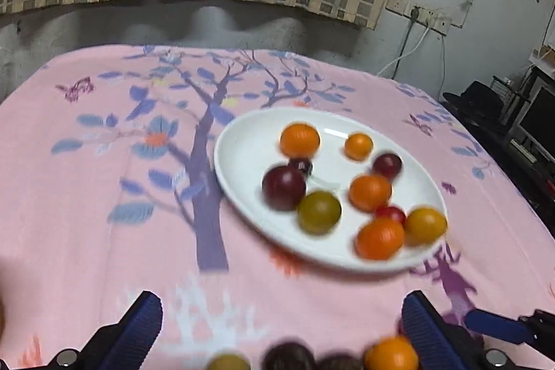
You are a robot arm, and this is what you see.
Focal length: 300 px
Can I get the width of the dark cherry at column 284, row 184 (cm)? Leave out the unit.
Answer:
3.8
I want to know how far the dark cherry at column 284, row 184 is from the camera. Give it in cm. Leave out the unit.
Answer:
25.9
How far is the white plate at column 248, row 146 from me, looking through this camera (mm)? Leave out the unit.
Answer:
329
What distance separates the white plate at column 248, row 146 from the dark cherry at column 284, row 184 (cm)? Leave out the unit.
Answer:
9.4
